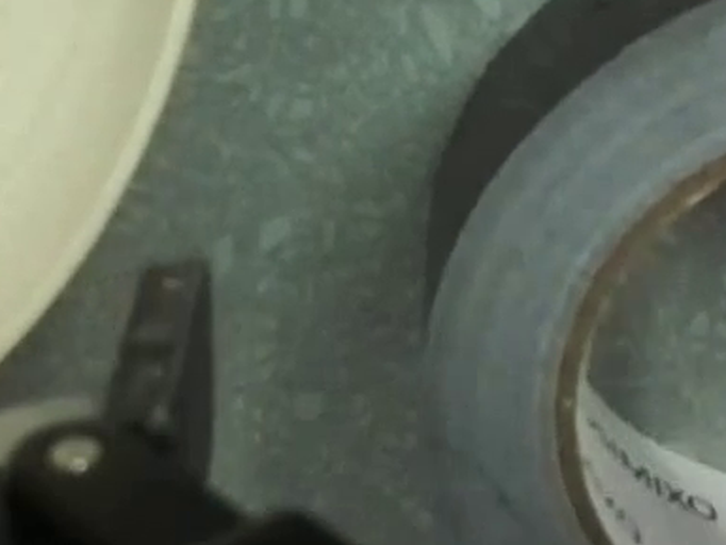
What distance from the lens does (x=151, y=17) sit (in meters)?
0.187

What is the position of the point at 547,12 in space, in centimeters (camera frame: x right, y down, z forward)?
(2.7, -3.9, 20.4)

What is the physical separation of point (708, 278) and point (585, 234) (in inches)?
2.55

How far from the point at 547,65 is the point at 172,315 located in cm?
6.7

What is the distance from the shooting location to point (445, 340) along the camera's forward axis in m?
0.177

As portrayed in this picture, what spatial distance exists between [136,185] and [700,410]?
101 millimetres

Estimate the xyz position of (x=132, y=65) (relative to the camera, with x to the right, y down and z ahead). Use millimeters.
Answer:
(-32, -29, 190)

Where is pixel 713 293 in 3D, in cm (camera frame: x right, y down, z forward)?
(5.6, 0.3, 22.8)

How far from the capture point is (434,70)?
21.7 centimetres

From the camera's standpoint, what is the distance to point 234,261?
232mm

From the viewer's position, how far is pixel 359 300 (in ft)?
0.765

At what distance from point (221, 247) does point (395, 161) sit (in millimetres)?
33

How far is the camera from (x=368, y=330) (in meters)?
0.235

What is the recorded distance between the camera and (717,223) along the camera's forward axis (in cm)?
22.3

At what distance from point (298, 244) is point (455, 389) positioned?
58 millimetres

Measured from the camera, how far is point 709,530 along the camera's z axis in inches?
8.68

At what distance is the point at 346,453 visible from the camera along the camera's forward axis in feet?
0.803
